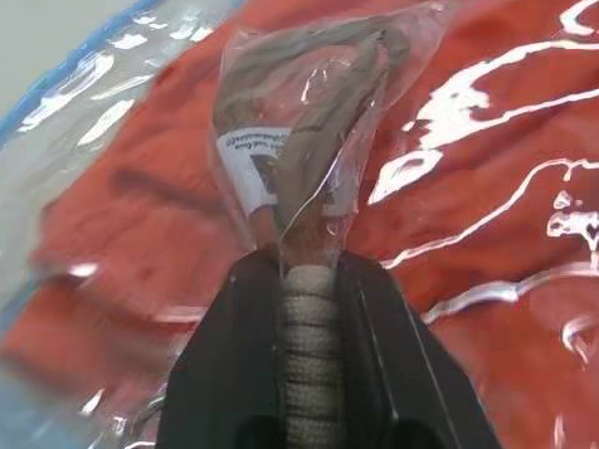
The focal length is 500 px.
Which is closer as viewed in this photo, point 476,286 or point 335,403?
point 335,403

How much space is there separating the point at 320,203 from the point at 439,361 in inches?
1.55

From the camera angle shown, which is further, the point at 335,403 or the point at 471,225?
the point at 471,225

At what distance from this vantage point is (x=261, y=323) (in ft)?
0.210

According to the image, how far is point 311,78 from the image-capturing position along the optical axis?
0.117m

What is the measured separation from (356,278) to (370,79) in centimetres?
5.6

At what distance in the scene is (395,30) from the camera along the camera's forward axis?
0.126 metres

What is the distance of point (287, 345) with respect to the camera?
74mm

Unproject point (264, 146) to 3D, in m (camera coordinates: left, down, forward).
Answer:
(0.007, -0.016, 0.104)

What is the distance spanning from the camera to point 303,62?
0.123 m

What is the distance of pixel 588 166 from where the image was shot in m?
0.125

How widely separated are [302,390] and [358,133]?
0.181 feet

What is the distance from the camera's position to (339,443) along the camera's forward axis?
68 mm

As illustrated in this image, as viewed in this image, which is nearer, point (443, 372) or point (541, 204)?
point (443, 372)

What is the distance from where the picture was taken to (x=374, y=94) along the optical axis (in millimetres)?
111

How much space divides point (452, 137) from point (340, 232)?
0.177ft

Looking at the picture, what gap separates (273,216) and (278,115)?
1.16 inches

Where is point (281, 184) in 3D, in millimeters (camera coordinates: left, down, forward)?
(4, -8, 96)

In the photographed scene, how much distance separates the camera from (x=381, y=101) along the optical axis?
0.113m

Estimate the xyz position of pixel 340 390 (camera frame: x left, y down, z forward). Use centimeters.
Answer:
(-0.6, 2.4, 7.1)

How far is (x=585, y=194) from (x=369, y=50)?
6.2 cm
